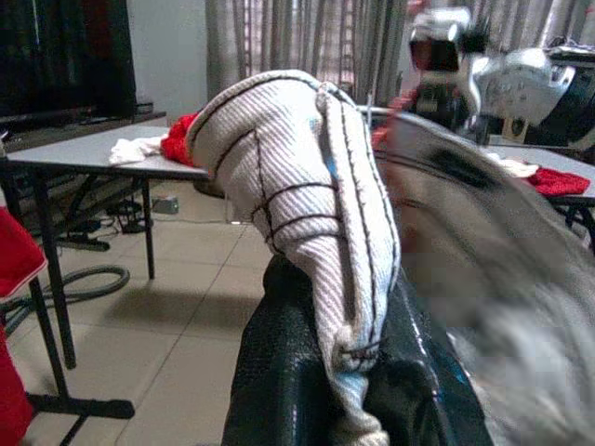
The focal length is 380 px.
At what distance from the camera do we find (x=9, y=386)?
0.764 metres

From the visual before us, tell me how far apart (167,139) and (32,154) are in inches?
13.64

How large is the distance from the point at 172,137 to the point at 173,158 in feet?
0.237

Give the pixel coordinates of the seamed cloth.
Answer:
(307,213)

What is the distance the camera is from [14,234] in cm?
66.6

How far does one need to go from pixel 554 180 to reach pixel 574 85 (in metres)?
0.638

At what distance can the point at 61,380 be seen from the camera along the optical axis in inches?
37.10

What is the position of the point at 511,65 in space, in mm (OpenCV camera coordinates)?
(210, -163, 372)

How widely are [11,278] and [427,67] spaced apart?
0.758 m

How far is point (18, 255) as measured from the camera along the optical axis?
0.673 m

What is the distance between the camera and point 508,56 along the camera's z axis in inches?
14.95

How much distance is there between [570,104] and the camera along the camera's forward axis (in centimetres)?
37.1

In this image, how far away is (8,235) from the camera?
2.163ft

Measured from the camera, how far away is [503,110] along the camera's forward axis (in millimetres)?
397

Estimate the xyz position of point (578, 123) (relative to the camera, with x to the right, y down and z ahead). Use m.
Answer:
(0.280, -0.107, 0.376)
